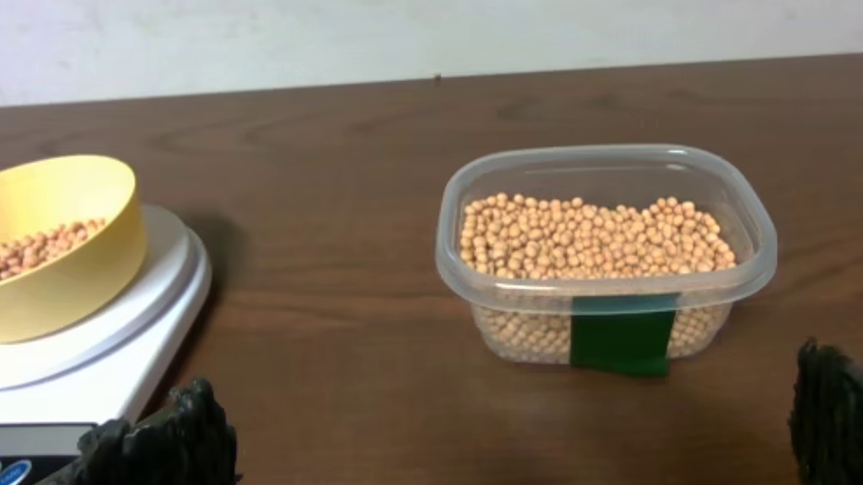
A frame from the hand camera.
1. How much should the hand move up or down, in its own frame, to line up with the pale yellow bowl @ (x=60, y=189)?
5.3 centimetres down.
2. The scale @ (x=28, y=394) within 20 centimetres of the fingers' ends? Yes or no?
No.
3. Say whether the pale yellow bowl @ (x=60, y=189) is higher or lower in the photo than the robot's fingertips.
Higher.
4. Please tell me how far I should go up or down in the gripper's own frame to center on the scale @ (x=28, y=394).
12.1 centimetres down.
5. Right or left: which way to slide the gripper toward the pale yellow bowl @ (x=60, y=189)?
Left.
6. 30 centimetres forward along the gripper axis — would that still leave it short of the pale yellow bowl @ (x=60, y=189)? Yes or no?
No.
